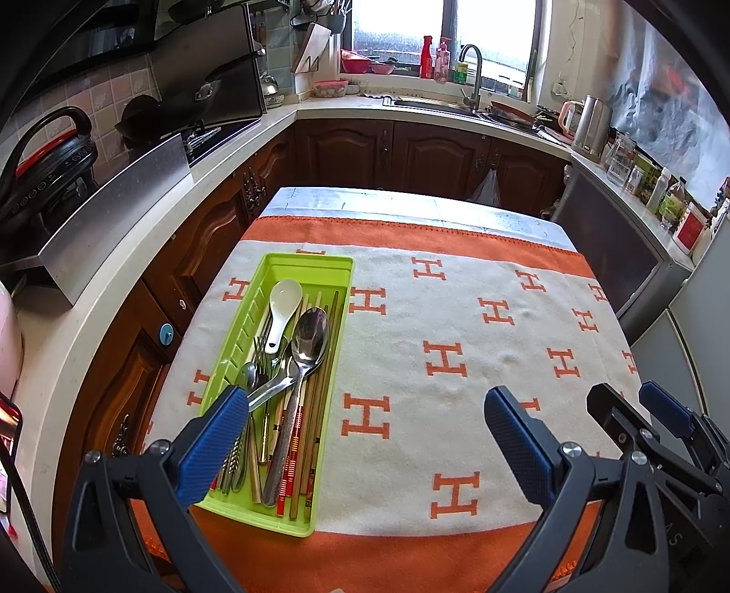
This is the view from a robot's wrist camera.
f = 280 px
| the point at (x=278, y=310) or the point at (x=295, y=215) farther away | The point at (x=295, y=215). |
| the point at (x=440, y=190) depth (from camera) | 1014 millimetres. |
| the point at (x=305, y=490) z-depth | 208 millimetres. |
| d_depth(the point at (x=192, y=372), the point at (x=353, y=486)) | 64 millimetres. |
